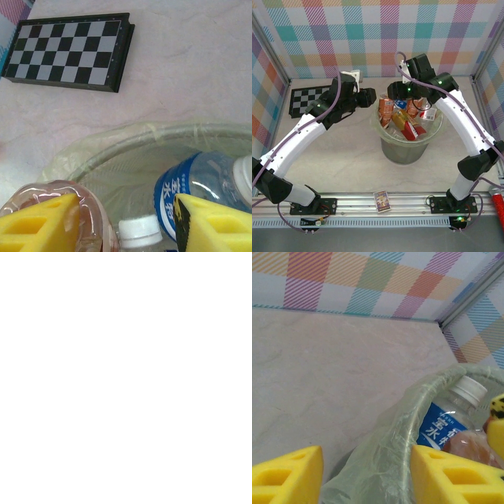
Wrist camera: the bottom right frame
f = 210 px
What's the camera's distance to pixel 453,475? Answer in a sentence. The depth at pixel 453,475 is 0.072 m.
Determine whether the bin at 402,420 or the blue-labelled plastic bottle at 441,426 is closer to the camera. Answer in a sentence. In the comparison between the bin at 402,420 and the blue-labelled plastic bottle at 441,426, the closer to the camera is the bin.
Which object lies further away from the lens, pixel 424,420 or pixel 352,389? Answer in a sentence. Between pixel 352,389 and pixel 424,420, the one that lies farther from the camera is pixel 352,389.
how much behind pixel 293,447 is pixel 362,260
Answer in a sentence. Seen from the camera, pixel 362,260 lies further off than pixel 293,447 by about 0.118 m.
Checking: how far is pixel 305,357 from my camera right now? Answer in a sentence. Along the camera's viewing axis, pixel 305,357 is 0.465 m out.
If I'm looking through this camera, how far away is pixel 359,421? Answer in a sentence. Pixel 359,421 is at a depth of 0.452 m.
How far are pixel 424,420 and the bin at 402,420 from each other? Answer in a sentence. Measured in 3D, the distance from pixel 424,420 to the bin at 402,420 is 0.050 m.
